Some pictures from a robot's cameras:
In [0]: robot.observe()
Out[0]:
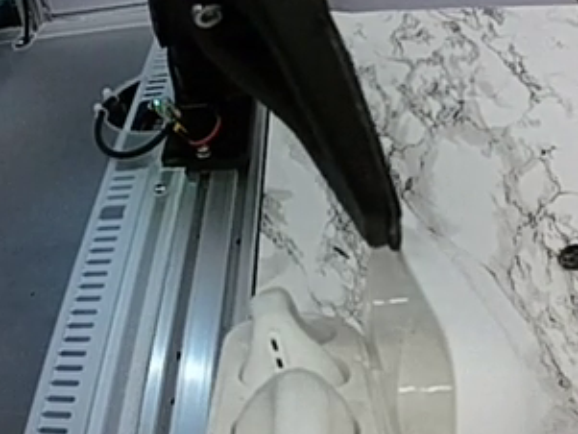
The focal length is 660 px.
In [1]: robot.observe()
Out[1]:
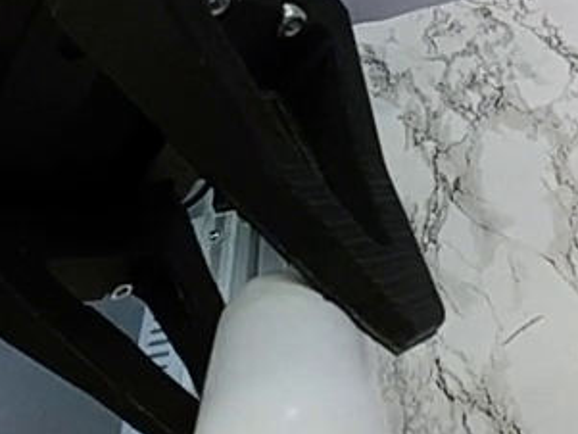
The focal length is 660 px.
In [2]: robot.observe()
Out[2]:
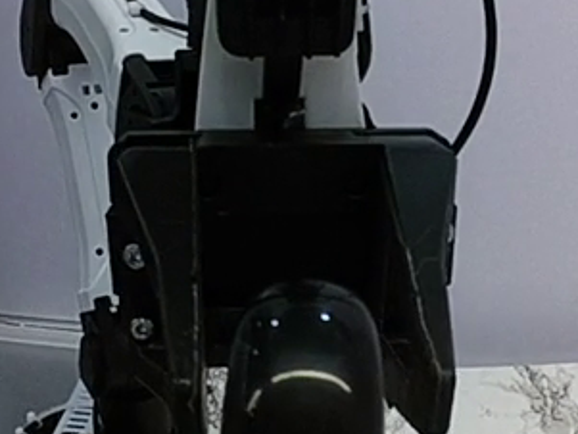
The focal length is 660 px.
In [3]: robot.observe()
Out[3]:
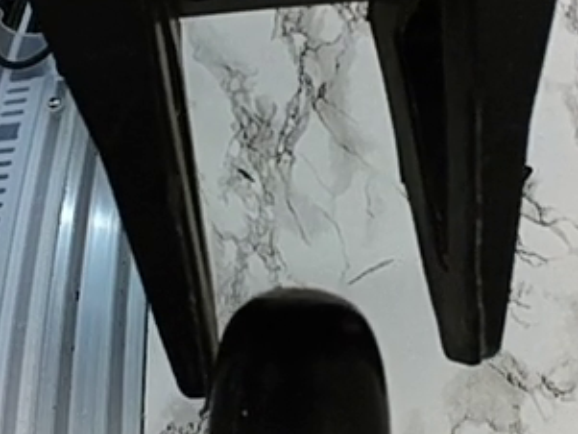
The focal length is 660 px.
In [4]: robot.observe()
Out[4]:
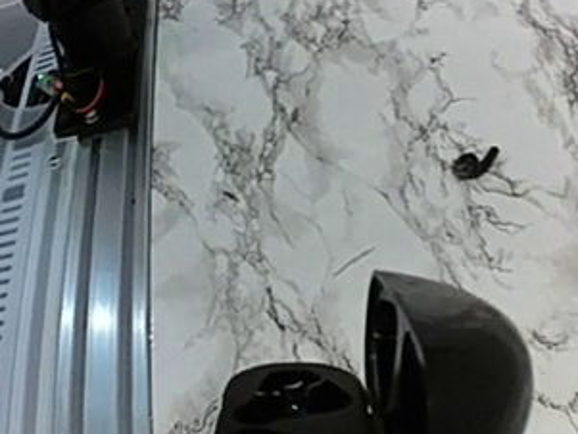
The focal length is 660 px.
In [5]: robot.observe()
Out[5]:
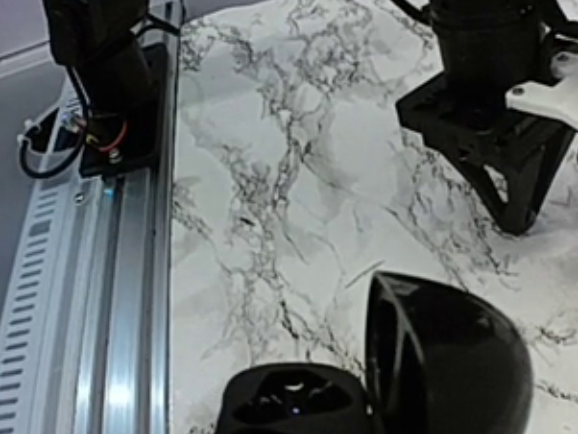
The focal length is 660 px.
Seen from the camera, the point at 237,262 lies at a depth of 421 mm.
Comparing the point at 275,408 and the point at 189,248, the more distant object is the point at 189,248.
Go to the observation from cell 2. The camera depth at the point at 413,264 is 142 mm.
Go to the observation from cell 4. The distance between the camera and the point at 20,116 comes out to 526 mm.
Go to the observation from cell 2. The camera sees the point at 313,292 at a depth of 86 mm.
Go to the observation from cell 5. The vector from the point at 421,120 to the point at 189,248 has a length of 190 mm.
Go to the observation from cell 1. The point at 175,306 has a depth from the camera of 153 mm.
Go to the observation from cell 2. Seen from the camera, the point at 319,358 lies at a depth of 76 mm.
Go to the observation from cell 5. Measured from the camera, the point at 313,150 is 485 mm away.
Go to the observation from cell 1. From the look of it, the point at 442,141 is 495 mm from the camera.
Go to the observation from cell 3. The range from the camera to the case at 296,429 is 71 mm.
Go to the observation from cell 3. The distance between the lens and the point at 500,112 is 79 mm.
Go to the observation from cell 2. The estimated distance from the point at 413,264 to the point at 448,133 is 570 mm.
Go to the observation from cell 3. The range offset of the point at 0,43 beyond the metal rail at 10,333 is 123 mm.
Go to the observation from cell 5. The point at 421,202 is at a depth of 420 mm.
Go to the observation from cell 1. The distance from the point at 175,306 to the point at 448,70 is 461 mm.
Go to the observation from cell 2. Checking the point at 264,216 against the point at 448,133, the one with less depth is the point at 264,216.
